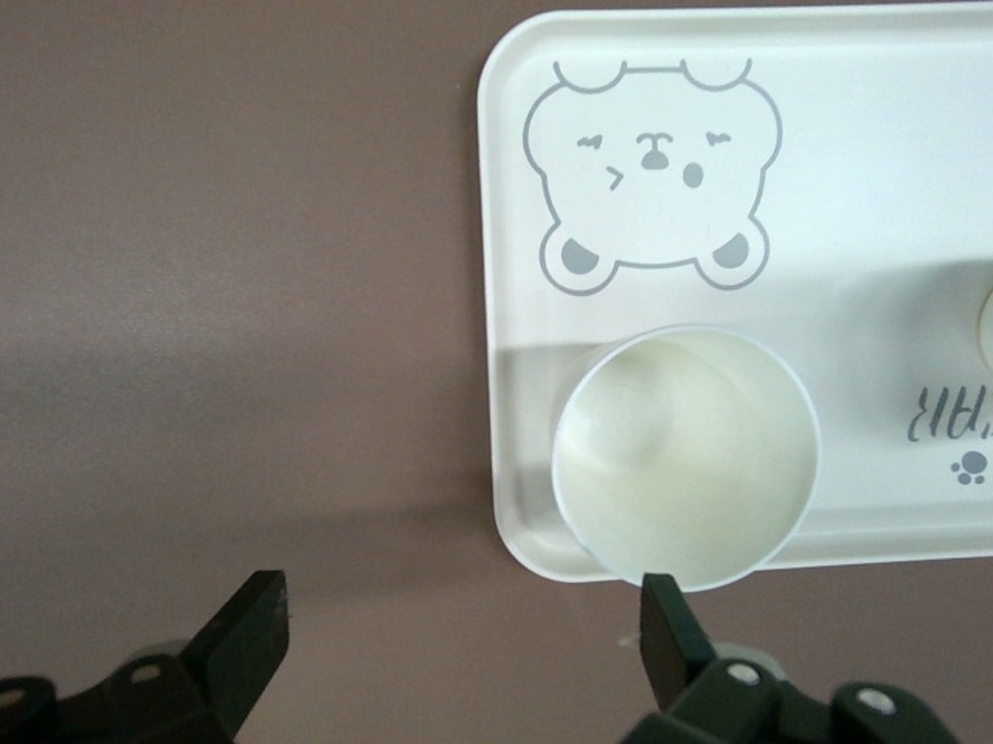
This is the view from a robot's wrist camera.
Q: Which side of the image is free of the cup, right or left?
A: left
Q: Is the horizontal gap from the cream bear tray located at (770, 174) to the right edge bigger than half the image width?
A: no
Q: Scanning the camera image from right to left, does the cup show up earlier than the gripper?
A: yes
